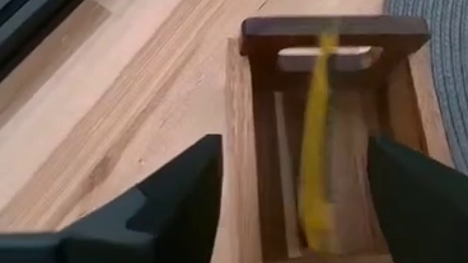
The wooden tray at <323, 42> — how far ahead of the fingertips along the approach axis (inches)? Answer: I'd say 1.9in.
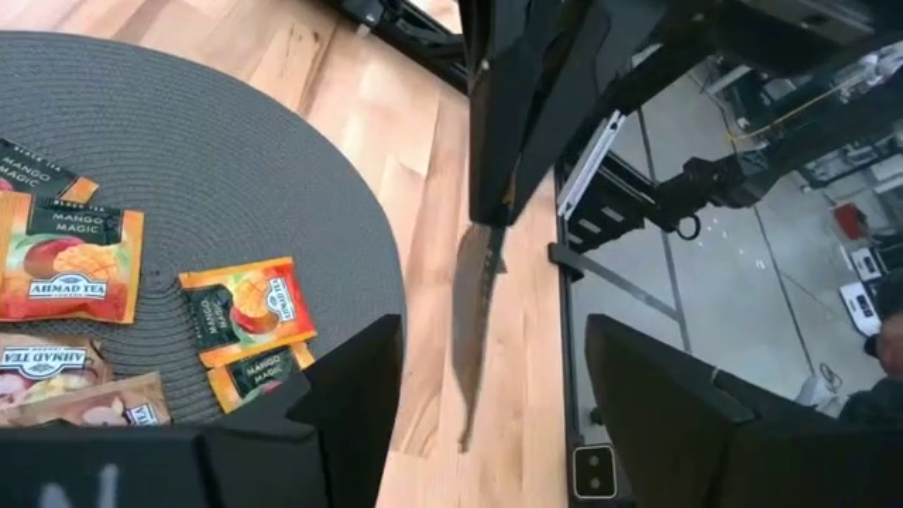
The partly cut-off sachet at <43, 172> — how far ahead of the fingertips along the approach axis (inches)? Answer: I'd say 6.9in.
